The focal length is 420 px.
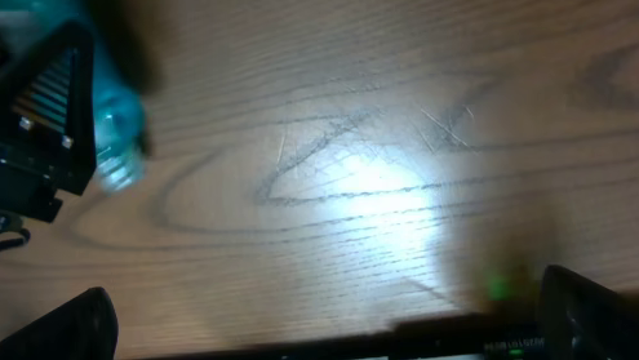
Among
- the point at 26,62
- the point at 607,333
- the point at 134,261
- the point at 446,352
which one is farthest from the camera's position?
the point at 134,261

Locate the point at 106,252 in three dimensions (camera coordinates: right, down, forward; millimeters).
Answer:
(-194, 66, 380)

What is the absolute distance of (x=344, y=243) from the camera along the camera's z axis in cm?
33.7

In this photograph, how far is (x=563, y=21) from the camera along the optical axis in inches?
9.47

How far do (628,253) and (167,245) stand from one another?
1.181 ft

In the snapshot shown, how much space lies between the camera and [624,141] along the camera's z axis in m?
0.267

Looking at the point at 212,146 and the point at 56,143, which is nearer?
the point at 56,143

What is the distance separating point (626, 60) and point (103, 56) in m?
0.333

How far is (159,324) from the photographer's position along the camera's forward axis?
41.4 cm

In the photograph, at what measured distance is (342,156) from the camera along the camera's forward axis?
0.991ft

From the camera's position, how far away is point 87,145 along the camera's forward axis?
0.712 ft

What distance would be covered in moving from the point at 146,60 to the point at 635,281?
39.2cm

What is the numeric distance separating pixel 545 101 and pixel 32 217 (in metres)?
0.300

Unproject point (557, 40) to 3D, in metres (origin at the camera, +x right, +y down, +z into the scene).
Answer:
(0.141, -0.083, 0.246)

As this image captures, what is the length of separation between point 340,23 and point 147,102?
15.2cm

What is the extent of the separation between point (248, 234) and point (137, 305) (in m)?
0.152

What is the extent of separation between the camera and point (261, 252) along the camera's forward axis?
1.158 feet

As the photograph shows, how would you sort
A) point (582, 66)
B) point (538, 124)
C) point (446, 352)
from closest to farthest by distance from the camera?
point (582, 66)
point (538, 124)
point (446, 352)

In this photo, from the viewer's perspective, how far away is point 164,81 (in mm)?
295

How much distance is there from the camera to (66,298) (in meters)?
0.417

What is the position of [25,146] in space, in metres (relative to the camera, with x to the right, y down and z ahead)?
(-0.135, -0.015, 0.188)

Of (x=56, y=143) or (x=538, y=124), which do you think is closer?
(x=56, y=143)

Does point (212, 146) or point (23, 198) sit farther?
point (212, 146)
